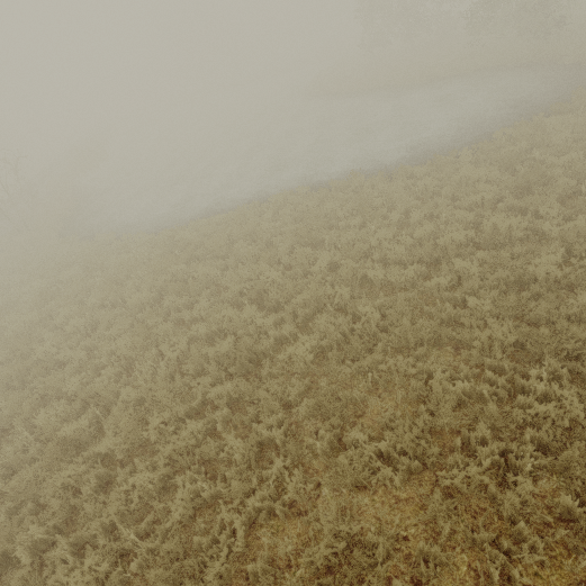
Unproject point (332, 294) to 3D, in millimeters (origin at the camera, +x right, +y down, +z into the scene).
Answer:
(880, 13, 7988)

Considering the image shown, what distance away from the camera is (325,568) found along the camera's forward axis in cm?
448

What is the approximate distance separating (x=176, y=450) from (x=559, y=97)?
1869 centimetres

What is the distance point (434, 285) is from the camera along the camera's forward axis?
7173 mm

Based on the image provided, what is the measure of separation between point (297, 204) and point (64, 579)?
423 inches

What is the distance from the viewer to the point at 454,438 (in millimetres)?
5199

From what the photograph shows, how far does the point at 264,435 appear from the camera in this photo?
19.3 feet

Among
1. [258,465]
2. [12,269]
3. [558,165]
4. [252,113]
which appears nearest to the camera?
[258,465]

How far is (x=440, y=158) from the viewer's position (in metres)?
11.4

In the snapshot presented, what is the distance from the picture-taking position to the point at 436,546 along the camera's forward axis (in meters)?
4.05

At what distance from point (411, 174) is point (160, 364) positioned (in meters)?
9.89

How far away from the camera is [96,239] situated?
16045 mm

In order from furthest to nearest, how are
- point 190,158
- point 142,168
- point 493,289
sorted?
point 142,168, point 190,158, point 493,289

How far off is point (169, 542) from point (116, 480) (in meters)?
1.94

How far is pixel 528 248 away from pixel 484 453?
5.22 metres

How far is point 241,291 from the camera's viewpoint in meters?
9.42

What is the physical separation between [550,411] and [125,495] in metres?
6.21

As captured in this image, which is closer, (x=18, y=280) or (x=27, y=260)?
(x=18, y=280)

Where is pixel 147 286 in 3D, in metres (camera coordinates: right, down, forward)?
(-4.29, -0.22, 10.71)

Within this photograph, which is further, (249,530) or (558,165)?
(558,165)

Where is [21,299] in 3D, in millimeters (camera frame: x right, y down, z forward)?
(-9568, 218, 12847)

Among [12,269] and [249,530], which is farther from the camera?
[12,269]
